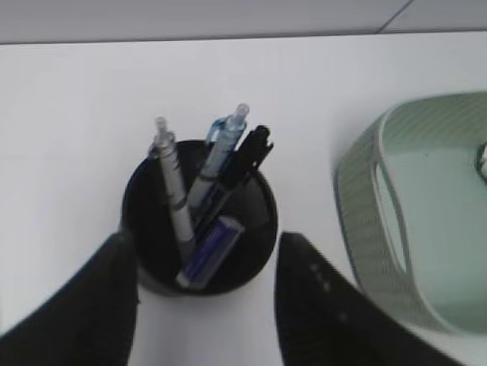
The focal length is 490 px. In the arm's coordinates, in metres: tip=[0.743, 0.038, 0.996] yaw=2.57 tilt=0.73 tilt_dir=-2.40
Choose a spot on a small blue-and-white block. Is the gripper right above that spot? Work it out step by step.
Small blue-and-white block: at (211, 254)
Going straight down, the gripper lands at: (126, 289)
Error right in the image ≈ 0.034 m
Error up in the image ≈ 0.014 m
Image right, in the arm's axes = (cos(yaw), sin(yaw)) = (cos(2.57), sin(2.57)) = (-0.841, 0.541)
Image up, in the arm's axes = (-sin(yaw), cos(yaw)) = (-0.541, -0.841)
Move = error right * image right + error up * image up = 0.034 * (-0.841, 0.541) + 0.014 * (-0.541, -0.841) = (-0.036, 0.007) m
New position = tip + move = (0.743, 0.038) + (-0.036, 0.007) = (0.707, 0.045) m
Length of the move = sqrt((-0.036)^2 + 0.007^2) = 0.037 m
Lined up (within 0.02 m)? 0.037 >= 0.02, so no
